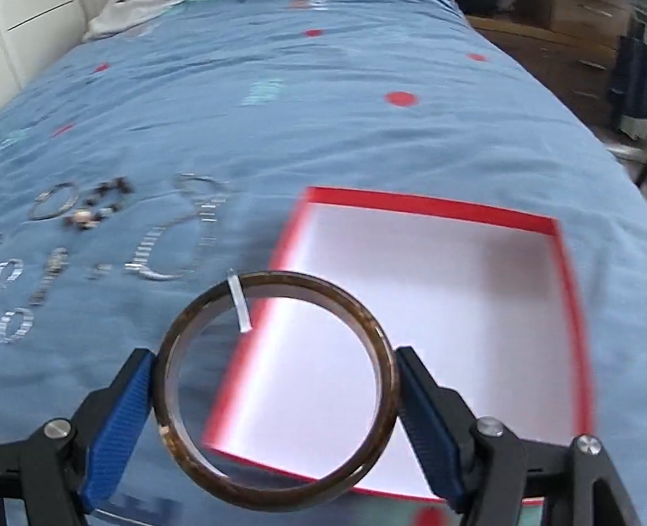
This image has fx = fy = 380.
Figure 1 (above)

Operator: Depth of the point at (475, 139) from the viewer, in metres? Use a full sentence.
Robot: From the viewpoint of this photo, the point at (475, 139) is 0.39 m away.
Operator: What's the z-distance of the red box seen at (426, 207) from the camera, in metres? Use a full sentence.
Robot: In this image, the depth of the red box seen at (426, 207) is roughly 0.28 m.
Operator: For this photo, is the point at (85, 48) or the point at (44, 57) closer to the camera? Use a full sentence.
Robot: Comparing the point at (85, 48) and the point at (44, 57), the smaller distance from the camera belongs to the point at (85, 48).
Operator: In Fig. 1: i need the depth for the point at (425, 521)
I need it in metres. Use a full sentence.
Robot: Relative to the camera, the point at (425, 521) sits at a depth of 0.17 m.
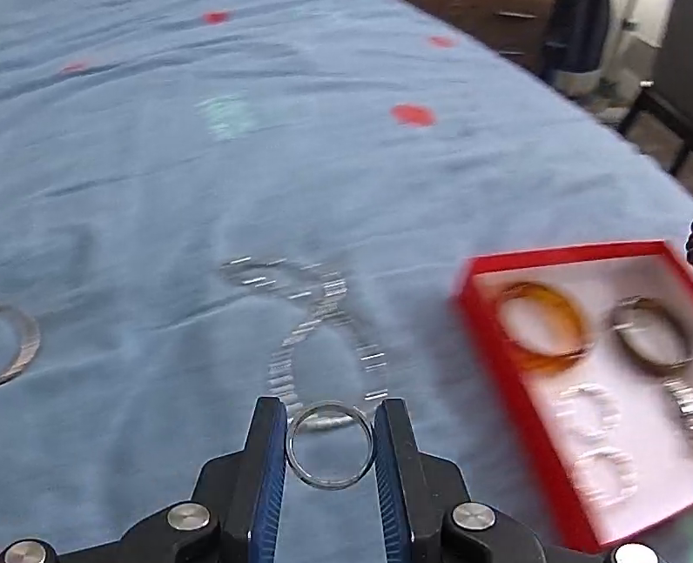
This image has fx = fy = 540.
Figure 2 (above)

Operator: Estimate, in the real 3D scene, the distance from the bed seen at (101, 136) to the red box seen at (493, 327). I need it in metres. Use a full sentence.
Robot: A straight line from the bed seen at (101, 136) to the red box seen at (493, 327) would be 0.38 m long.
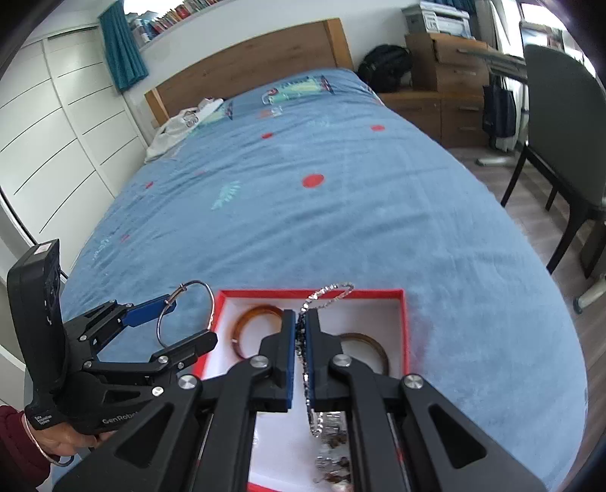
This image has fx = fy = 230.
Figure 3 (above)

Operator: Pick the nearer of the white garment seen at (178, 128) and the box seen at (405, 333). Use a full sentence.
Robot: Checking the white garment seen at (178, 128) against the box seen at (405, 333), the one with less depth is the box.
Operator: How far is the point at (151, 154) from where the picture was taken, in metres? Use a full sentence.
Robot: In camera coordinates, the point at (151, 154) has a depth of 1.16 m.
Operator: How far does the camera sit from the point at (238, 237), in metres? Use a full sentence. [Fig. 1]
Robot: The estimated depth of the point at (238, 237) from the camera is 0.30 m.
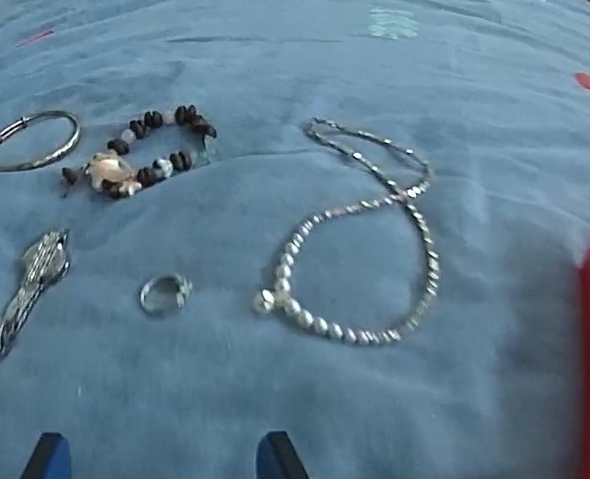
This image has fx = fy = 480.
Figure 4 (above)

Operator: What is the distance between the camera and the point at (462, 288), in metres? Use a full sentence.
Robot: The depth at the point at (462, 288) is 0.18 m.
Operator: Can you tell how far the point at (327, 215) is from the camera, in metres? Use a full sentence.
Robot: The point at (327, 215) lies at roughly 0.21 m from the camera.
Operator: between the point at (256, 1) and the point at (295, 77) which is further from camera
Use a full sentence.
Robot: Depth comparison of the point at (256, 1) and the point at (295, 77): the farther is the point at (256, 1).
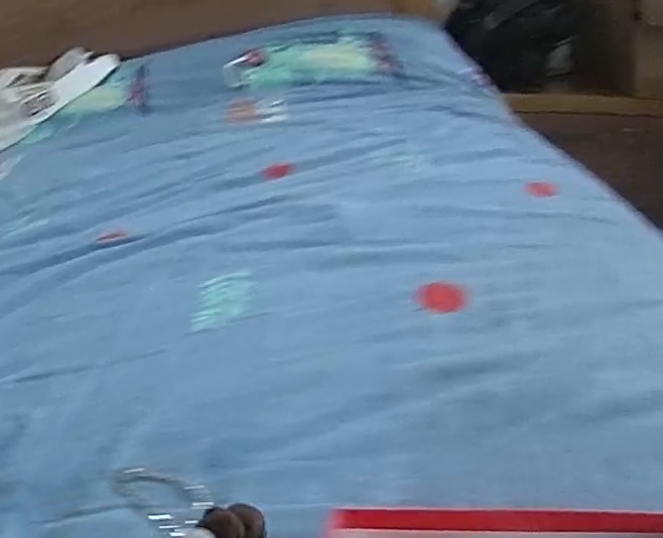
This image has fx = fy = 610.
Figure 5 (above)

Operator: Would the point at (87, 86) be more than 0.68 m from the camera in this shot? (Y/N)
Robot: Y
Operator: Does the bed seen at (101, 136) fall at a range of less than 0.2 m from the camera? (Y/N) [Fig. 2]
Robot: N
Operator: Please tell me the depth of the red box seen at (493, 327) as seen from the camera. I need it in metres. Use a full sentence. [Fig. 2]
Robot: From where the picture was taken, the red box seen at (493, 327) is about 0.32 m away.
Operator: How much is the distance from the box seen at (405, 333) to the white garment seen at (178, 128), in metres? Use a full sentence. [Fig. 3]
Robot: The Euclidean distance from the box seen at (405, 333) to the white garment seen at (178, 128) measures 1.53 m.
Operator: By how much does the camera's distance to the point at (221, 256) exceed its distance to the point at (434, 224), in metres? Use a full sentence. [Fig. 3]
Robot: How much farther the point at (221, 256) is than the point at (434, 224) from the camera: 0.08 m.
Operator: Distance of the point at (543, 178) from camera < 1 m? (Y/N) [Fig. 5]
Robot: Y
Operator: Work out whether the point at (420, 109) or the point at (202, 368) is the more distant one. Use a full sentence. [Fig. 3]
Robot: Comparing the point at (420, 109) with the point at (202, 368), the object at greater depth is the point at (420, 109).
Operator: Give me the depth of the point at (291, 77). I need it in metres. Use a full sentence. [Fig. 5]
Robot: In camera coordinates, the point at (291, 77) has a depth of 1.29 m.
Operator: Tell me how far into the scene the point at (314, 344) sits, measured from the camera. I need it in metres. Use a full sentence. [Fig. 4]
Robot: Measured from the camera, the point at (314, 344) is 0.16 m away.
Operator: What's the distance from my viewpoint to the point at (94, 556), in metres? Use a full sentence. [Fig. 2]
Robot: The camera is separated from the point at (94, 556) by 0.07 m.
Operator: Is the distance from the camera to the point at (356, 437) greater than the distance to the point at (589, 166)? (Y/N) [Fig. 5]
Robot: N
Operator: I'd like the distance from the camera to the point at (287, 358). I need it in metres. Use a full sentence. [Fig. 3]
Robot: Judging by eye, the point at (287, 358) is 0.08 m from the camera.
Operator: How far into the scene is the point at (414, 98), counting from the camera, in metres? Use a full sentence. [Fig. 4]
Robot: The distance from the camera to the point at (414, 98) comes out to 0.29 m.
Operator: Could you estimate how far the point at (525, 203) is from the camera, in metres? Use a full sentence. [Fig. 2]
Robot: Judging by eye, the point at (525, 203) is 0.46 m from the camera.
